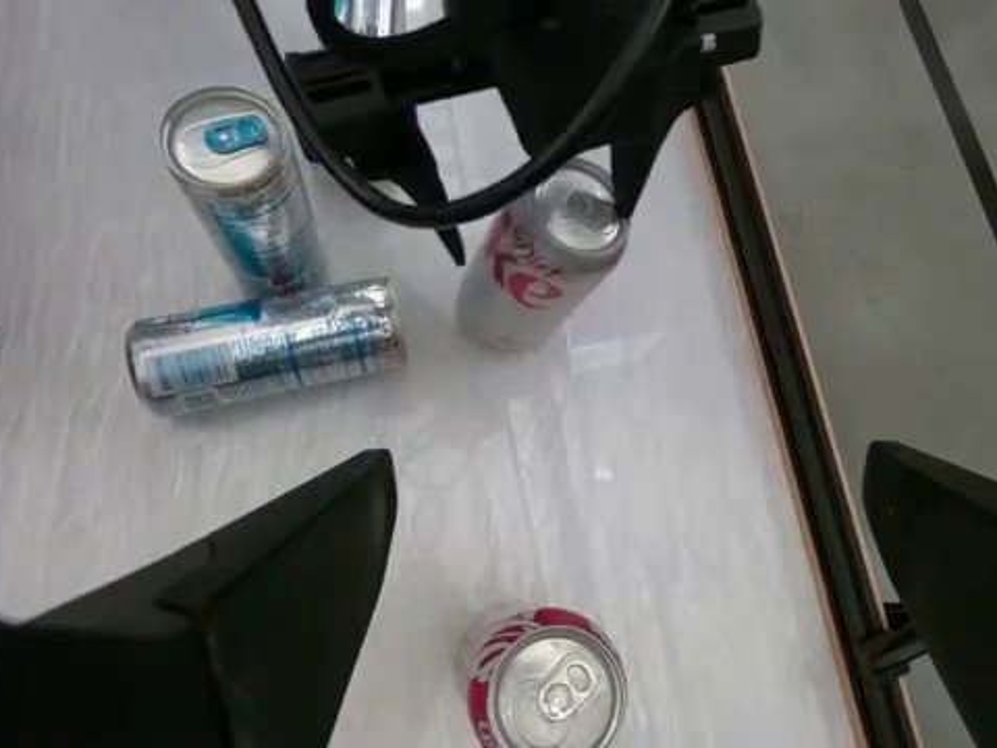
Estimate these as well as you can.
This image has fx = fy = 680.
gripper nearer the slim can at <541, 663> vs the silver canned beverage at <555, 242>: The slim can.
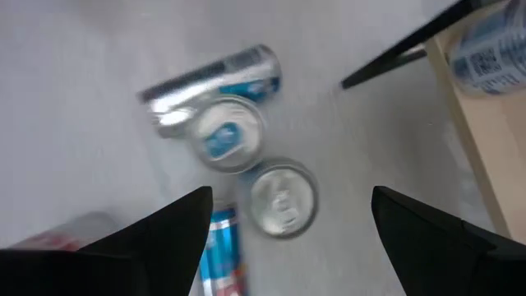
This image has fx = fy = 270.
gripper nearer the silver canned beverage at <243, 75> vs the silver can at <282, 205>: The silver can.
